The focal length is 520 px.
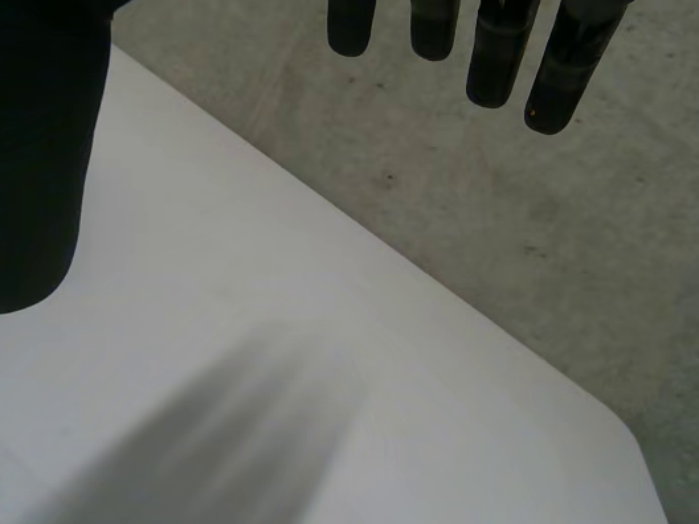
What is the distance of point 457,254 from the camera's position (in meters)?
0.70

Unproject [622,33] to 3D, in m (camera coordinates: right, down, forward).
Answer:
(0.303, -0.254, 0.579)

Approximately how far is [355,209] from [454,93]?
0.652ft

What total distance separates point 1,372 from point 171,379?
8.7 cm

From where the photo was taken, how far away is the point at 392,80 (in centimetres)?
66.1

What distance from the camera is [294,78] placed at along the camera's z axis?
0.70m

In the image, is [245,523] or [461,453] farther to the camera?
[461,453]

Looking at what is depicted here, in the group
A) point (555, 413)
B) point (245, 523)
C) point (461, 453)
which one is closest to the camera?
point (245, 523)

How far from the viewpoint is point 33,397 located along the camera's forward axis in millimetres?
245

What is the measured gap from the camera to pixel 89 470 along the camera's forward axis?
0.23 metres

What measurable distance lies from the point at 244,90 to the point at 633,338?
608mm

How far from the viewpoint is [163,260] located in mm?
392

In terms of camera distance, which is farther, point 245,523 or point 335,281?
point 335,281

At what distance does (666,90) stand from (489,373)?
1.217ft

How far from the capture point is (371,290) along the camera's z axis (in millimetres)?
559

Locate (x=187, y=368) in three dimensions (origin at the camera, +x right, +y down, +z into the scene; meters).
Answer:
(-0.099, 0.065, 0.316)

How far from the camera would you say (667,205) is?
61.4cm

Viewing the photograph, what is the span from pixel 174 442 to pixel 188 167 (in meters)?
0.36

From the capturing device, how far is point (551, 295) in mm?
680

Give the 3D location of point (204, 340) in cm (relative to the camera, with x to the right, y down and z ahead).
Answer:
(-9.6, 5.2, 34.4)

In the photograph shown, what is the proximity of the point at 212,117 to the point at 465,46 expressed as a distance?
360 mm

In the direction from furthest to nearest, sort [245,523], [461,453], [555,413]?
[555,413] → [461,453] → [245,523]

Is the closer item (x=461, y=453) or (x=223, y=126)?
(x=461, y=453)
